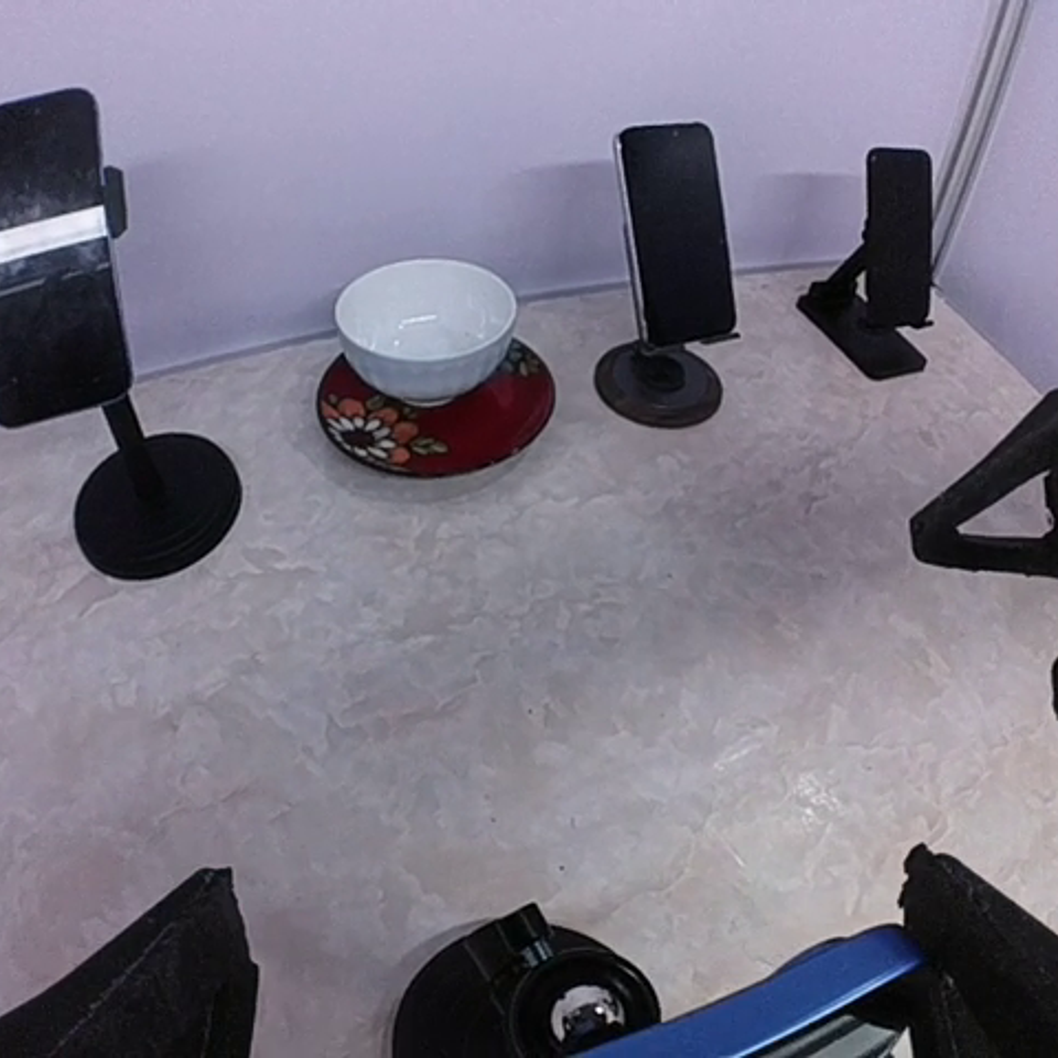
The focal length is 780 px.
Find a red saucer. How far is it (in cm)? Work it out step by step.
Position in the image: (477, 430)
Edge pixels: (321, 424), (554, 401)
Apparent size = √((554 − 321)² + (424 − 401)²) = 234 px
True size ≈ 15.2 cm
Depth = focal length × true size ÷ apparent size = 780 × 15.2 ÷ 234 = 50.7 cm
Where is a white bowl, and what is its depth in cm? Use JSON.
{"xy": [422, 325], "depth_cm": 52.0}
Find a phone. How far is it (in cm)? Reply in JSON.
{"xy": [677, 241], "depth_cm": 47.1}
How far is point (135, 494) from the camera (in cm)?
43.3
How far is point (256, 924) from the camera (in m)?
0.300
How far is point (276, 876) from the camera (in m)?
0.317
